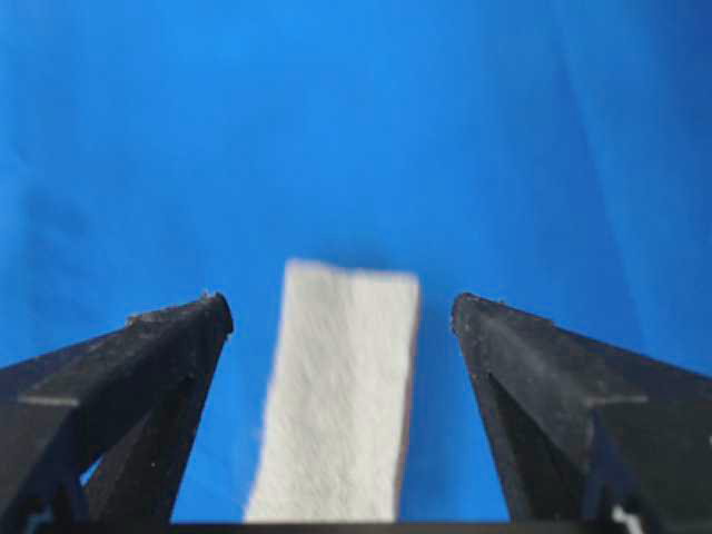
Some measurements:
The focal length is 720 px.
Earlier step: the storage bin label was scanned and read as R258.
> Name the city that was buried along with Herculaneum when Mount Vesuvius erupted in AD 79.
Pompeii was buried along with Herculaneum in that eruption.
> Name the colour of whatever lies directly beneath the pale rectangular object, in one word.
Blue
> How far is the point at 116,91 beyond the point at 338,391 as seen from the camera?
around 68 mm
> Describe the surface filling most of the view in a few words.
A smooth, bright blue surface
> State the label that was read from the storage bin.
The storage bin label was read as R258.
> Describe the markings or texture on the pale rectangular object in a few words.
Plain, with no clear markings
